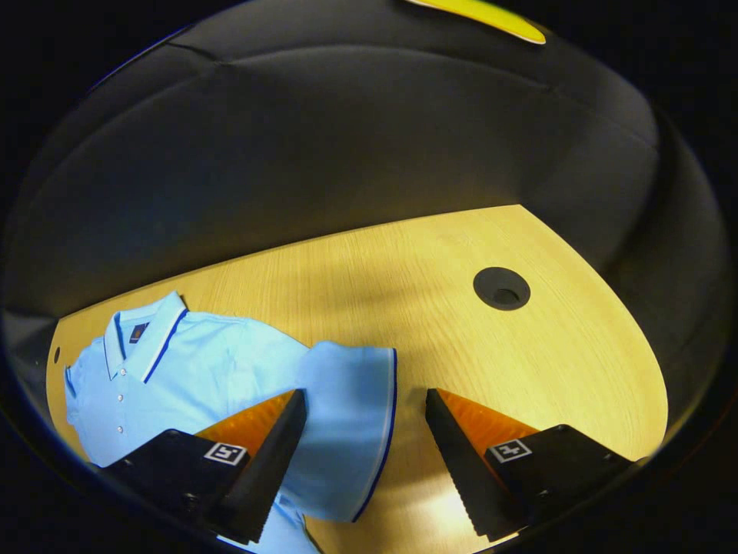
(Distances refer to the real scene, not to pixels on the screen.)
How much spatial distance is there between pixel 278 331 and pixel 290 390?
0.184 ft

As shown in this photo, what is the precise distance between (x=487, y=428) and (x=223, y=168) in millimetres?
263

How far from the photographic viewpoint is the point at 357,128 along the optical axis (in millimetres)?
164

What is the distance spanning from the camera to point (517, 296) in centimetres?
17.7

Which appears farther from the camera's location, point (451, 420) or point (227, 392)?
point (227, 392)

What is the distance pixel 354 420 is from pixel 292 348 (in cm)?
7.5

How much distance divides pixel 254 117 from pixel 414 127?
130 mm

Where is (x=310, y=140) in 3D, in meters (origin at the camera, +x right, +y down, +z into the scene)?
(-0.045, -0.124, 0.164)

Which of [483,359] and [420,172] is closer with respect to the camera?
[483,359]

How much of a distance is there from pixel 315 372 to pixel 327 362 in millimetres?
12

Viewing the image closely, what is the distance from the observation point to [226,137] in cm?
13.6

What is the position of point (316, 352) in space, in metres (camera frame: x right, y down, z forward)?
(-0.036, 0.059, 0.160)

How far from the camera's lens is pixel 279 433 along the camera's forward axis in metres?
0.084

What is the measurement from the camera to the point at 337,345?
0.164 m

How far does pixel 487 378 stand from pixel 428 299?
8.2 centimetres

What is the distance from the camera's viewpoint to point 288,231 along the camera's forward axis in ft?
0.811

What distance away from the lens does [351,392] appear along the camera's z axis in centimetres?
13.7

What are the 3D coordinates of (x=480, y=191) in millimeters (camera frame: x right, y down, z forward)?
(131, -114, 254)

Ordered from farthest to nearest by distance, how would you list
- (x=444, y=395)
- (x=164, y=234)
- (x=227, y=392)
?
1. (x=164, y=234)
2. (x=227, y=392)
3. (x=444, y=395)

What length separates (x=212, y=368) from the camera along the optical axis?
0.156 metres

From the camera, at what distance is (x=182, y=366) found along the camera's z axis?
15.6cm

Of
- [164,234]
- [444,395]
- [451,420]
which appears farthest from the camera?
[164,234]

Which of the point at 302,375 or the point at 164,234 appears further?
the point at 164,234
